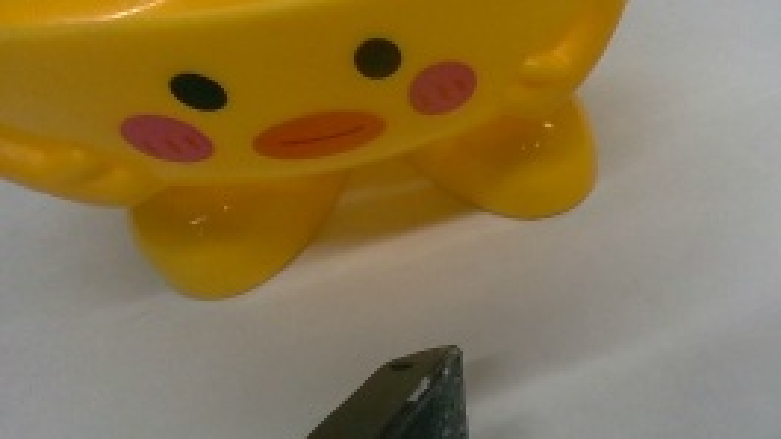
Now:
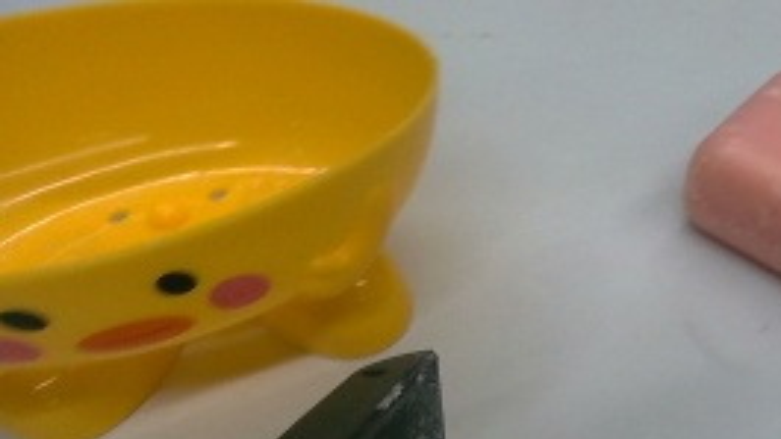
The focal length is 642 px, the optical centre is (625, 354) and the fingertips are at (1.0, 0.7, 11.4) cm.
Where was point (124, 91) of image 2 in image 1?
out of view
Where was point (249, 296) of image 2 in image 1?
[450, 98]
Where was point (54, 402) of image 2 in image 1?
[207, 238]
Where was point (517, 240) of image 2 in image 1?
[714, 97]
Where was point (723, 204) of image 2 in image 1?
out of view
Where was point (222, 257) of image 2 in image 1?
[432, 28]
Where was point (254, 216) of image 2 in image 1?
out of view
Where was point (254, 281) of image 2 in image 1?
[460, 75]
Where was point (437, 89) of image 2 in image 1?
out of view
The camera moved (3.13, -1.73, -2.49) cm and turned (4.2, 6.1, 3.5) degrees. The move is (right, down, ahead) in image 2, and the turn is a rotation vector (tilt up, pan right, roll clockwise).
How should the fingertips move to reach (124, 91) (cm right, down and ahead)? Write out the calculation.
In image 1: out of view, so can't triangulate
Depth by eye ~ 13.7 cm
Right of the camera = (x - centre x) * depth / focal length = (124 - 625) * 13.7 / 642 = -10.7 cm
Down from the camera = (y - centre y) * depth / focal length = (91 - 354) * 13.7 / 642 = -5.6 cm
From the fingertips = (right, down, depth) - fingertips = (-10.7, -5.6, 13.7) - (1.0, 0.7, 11.4) = (-11.7, -6.3, 2.3) cm
Between the fingers? no
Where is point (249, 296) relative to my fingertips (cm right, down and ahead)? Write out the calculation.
In image 1: (450, 98)
Lens distortion: small
Without the rotation = (450, 98) rotated by (-4.2, -6.1, -3.5) degrees = (365, 156)
Shift in y = 156 - 296 = -140 px
Pixels from centre = 156 - 354 = -198 px
Depth = (focal length * move down - pixels from centre * move ahead) / shift = (642 * (-1.73) - (-198) * (-2.49)) / (-140) = (-1110.66 - 493.02) / (-140) = -1603.68 / (-140) = 11.5 cm
Right of the camera = (x - centre x) * depth / focal length = (249 - 625) * 11.5 / 642 = -6.7 cm
Down from the camera = (y - centre y) * depth / focal length = (296 - 354) * 11.5 / 642 = -1.0 cm
From the fingertips = (right, down, depth) - fingertips = (-6.7, -1.0, 11.5) - (1.0, 0.7, 11.4) = (-7.7, -1.7, 0.1) cm
Between the fingers? no
